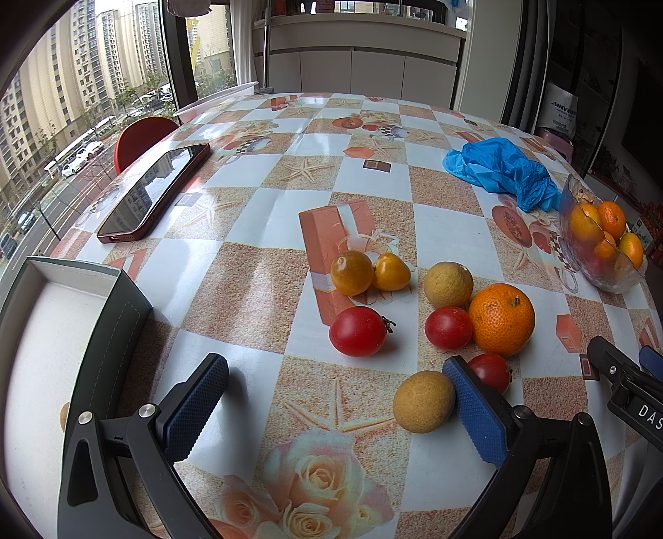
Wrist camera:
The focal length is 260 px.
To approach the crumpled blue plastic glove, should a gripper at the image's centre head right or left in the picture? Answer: right
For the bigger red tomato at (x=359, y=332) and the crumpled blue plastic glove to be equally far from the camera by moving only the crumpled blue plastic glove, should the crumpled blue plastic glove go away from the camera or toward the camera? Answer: toward the camera
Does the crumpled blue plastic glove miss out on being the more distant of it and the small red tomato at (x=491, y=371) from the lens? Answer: no
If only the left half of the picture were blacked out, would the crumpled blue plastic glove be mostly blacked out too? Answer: no
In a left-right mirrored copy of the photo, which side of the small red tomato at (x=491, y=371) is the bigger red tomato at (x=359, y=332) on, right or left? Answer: right
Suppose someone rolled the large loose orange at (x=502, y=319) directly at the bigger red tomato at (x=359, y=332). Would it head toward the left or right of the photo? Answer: left
